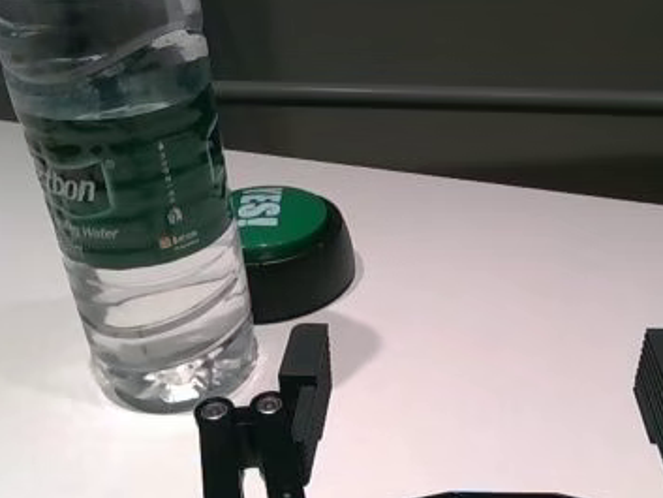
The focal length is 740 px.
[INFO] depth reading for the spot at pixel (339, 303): 359 mm.
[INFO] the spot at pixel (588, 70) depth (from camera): 858 mm.
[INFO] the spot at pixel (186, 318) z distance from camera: 280 mm.
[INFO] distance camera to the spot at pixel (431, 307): 349 mm.
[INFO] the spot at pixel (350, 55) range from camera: 934 mm.
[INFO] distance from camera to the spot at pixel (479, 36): 876 mm.
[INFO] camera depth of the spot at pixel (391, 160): 1008 mm.
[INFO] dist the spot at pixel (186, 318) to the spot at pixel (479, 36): 699 mm.
